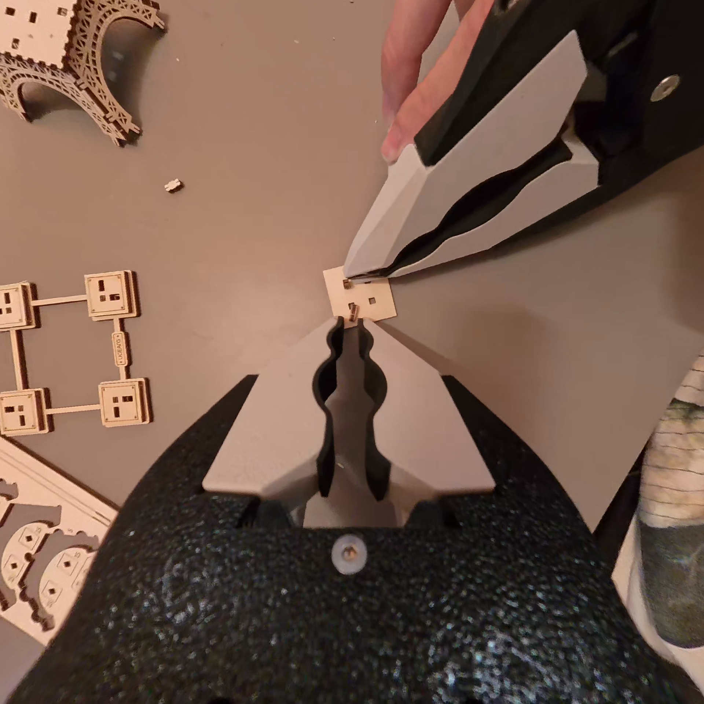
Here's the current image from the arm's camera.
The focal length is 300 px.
1. distance camera the loose peg near (174, 186)
Measure in inches.
6.1
2. Estimate the distance from the camera to the grey table near (248, 228). Measure in inches.
6.2
3. Tell me the distance from the camera to the small square wooden plate near (371, 300). Measure in inches.
6.1
4. Depth comparison between the cut sheet near (38, 552) and the spot at (575, 55): which is farther?
cut sheet near (38, 552)
5. Depth to the spot at (307, 136), please. Measure in inches.
6.1
6. How distant is the small square wooden plate near (371, 300) from the grey table near (248, 228) (inches)?
3.0
